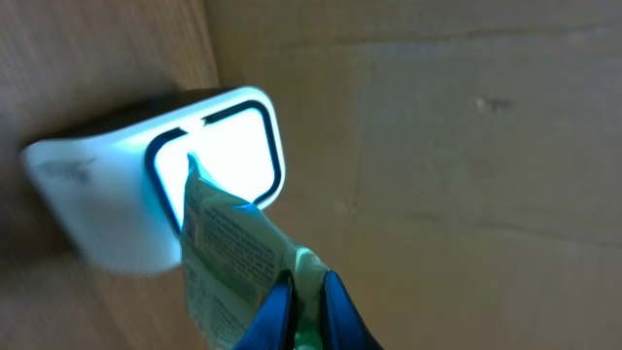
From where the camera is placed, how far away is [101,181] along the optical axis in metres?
0.164

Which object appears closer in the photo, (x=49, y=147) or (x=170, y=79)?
(x=49, y=147)

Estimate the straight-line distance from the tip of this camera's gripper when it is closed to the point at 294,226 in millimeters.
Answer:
266

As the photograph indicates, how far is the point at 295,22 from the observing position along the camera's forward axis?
26.4 cm

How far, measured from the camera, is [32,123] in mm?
169

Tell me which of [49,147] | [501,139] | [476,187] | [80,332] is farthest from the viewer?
[476,187]

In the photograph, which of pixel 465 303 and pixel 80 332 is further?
pixel 465 303

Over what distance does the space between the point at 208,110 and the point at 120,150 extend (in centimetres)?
5.1

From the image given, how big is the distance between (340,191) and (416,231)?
0.264 feet

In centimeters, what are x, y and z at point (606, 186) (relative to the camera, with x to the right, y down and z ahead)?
(20.3, 0.9, 21.2)

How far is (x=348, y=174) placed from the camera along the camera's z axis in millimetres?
301

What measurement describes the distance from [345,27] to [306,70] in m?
0.049

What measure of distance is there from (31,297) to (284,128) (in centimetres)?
22.1

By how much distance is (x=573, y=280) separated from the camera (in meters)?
0.246

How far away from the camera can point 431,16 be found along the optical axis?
22.0 centimetres

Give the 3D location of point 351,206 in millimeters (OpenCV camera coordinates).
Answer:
(43, 33, 315)

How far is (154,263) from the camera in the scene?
0.632 feet

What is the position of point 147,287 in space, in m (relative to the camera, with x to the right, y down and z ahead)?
(-0.124, 0.088, 0.242)

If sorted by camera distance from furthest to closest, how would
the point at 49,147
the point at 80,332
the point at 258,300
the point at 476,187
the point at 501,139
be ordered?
the point at 476,187 > the point at 501,139 > the point at 80,332 > the point at 49,147 > the point at 258,300

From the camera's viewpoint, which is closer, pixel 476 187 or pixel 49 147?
pixel 49 147

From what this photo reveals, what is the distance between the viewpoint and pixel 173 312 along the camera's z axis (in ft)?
0.875

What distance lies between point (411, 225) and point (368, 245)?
5.3 cm

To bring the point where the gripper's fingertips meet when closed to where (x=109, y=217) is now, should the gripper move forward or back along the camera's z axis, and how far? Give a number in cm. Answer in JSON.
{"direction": "forward", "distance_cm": 7.9}

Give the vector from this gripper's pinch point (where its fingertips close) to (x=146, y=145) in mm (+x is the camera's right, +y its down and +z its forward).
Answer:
(-84, -50, 68)

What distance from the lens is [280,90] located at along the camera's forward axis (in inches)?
11.64

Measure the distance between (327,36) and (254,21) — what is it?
71mm

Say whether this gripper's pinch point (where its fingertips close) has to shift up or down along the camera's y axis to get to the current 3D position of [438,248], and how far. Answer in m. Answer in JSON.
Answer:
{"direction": "down", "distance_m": 0.034}
